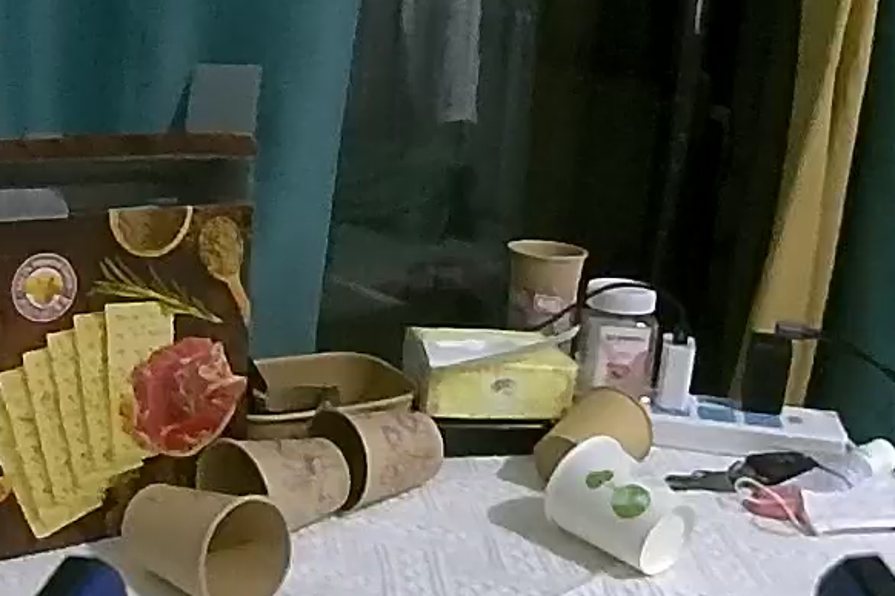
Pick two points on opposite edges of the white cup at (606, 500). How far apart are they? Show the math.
Real size ≈ 10.1 cm
Edges: (561, 461), (674, 560)
Size in pixels = √((674 - 561)² + (560 - 461)²) = 150 px
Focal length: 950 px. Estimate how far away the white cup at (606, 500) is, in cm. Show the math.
Depth = focal length × real size / size in pixels = 950 × 10.1 / 150 = 64.0 cm
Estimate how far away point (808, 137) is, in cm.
118.9
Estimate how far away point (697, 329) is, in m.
1.427
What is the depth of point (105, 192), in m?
0.528
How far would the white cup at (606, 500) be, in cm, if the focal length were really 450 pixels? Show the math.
Depth = focal length × real size / size in pixels = 450 × 10.1 / 150 = 30.3 cm
